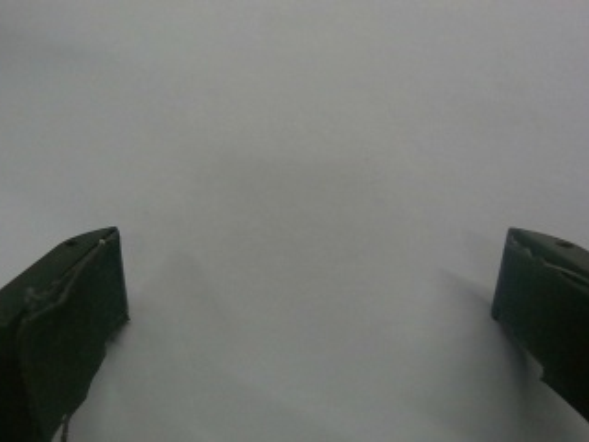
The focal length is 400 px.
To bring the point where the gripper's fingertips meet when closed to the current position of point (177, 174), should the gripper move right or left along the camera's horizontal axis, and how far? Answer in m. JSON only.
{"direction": "left", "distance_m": 0.040}

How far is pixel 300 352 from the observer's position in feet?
0.31

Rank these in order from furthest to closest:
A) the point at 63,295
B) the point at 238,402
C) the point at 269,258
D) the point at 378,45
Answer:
1. the point at 378,45
2. the point at 269,258
3. the point at 238,402
4. the point at 63,295

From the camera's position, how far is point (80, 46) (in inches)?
6.54

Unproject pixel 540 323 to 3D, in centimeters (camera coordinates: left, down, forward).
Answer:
(-4.5, 1.9, 7.5)

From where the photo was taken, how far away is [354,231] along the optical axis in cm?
11.4

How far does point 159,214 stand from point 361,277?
60 mm

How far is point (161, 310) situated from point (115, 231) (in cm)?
2.7

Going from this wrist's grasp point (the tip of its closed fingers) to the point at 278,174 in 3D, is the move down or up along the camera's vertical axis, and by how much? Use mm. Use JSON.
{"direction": "up", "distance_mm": 21}

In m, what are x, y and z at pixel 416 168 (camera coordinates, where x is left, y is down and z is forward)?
(-0.039, -0.017, 0.130)

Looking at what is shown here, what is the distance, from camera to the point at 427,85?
15.6 centimetres

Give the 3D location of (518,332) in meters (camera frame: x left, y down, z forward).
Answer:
(-0.047, 0.024, 0.087)

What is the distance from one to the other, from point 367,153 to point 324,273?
4.7 cm

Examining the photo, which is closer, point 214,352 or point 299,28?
point 214,352

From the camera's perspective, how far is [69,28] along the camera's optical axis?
0.17 metres

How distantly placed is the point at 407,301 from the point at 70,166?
110 millimetres

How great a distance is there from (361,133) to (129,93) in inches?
3.46

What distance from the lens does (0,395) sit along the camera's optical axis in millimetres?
54

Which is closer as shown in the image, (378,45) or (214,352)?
(214,352)

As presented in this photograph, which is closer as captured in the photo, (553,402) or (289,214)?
(553,402)

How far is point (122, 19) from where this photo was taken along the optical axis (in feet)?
0.59

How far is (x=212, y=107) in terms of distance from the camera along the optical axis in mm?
144

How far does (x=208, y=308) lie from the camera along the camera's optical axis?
0.10 metres

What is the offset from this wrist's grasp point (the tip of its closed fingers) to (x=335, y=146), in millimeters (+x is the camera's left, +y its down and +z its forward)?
(-11, -31, 22)

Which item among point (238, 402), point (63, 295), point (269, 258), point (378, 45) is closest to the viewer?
point (63, 295)

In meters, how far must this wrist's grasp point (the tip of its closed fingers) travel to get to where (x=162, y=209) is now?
0.04
